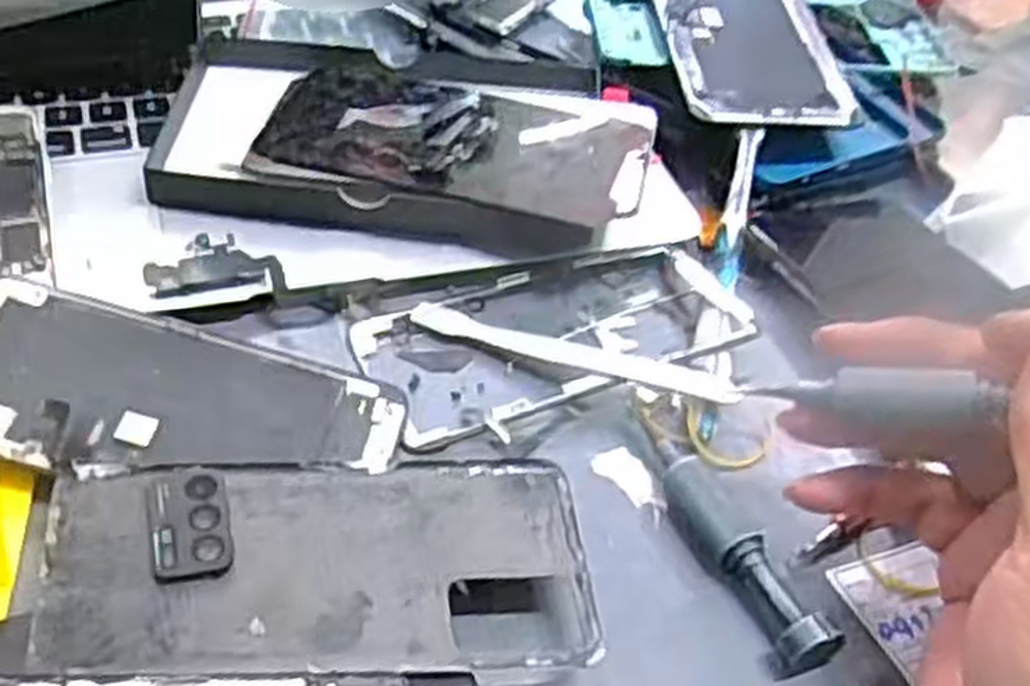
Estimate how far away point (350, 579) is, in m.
0.30
